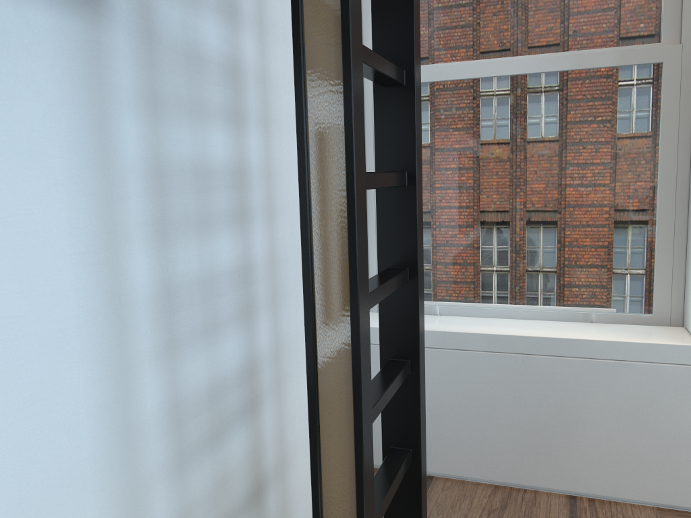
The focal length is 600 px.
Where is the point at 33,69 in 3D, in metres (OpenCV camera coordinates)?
(-0.57, -0.34, 1.09)

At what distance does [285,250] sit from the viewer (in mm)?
2102

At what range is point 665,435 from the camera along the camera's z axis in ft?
7.74

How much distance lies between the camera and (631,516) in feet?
7.68

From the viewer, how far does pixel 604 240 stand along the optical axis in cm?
264

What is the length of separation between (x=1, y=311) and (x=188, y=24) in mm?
877

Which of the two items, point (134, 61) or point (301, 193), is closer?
point (301, 193)

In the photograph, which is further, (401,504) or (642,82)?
(642,82)

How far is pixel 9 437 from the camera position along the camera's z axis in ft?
3.45

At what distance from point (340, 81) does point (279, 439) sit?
136 centimetres

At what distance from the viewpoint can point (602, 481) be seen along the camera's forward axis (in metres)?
2.46

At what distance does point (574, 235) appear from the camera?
8.78 ft

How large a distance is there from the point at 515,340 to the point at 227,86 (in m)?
1.55

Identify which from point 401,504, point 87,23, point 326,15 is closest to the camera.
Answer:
point 326,15

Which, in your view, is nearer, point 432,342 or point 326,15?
point 326,15

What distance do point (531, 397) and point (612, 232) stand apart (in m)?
0.81

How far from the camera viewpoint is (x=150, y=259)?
1406mm

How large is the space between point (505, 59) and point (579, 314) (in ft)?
3.94

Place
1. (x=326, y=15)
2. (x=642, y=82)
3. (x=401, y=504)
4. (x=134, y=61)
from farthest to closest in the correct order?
(x=642, y=82)
(x=401, y=504)
(x=134, y=61)
(x=326, y=15)

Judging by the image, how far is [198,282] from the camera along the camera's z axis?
5.23 ft

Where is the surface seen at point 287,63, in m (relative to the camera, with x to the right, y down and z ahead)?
(-0.20, -0.69, 2.09)

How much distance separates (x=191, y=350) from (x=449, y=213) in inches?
64.1

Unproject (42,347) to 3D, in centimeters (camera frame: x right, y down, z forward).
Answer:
(-56, 16, 112)
